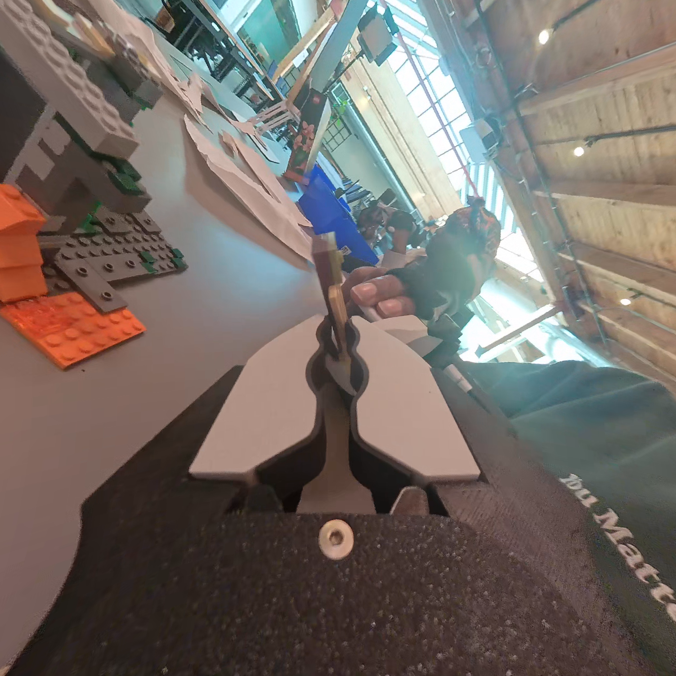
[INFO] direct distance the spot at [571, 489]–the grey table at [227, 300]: 35.0 cm.
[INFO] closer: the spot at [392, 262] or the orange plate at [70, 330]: The orange plate at [70, 330].
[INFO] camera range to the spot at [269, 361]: 9.6 cm.
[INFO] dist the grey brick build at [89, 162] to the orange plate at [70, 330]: 7.3 cm.
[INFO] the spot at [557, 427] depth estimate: 31.3 cm.
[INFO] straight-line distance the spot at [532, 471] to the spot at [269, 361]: 7.7 cm.
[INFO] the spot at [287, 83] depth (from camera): 474.4 cm.
